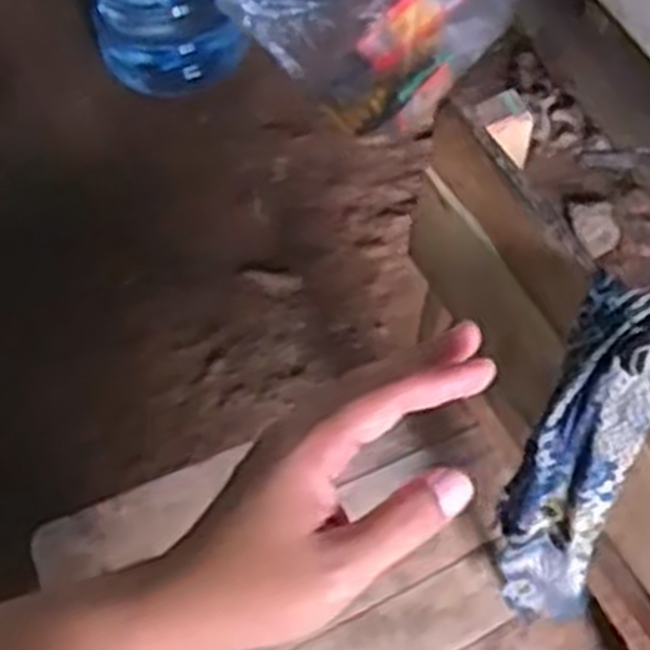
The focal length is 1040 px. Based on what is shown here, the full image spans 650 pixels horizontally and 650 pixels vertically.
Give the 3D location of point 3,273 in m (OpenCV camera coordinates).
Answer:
(-0.541, -0.090, 1.744)

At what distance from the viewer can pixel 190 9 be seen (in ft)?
5.531

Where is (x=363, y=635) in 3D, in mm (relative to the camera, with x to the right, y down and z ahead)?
(31, 252, 895)

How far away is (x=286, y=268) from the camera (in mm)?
1644

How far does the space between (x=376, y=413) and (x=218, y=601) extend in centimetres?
8.5

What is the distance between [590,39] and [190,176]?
679 mm

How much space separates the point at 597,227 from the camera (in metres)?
1.591

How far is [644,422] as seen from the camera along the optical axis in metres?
0.590

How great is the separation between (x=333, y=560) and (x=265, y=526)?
0.026 m

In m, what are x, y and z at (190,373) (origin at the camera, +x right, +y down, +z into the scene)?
(-0.196, 0.067, 1.527)

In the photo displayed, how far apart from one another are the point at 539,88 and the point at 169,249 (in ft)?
2.217

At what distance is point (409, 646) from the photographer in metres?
0.885

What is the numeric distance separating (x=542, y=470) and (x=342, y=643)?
316mm

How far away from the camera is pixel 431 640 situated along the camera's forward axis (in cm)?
88.4

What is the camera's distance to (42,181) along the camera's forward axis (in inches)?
69.53

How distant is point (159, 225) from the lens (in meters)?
1.696

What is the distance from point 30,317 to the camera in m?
1.757
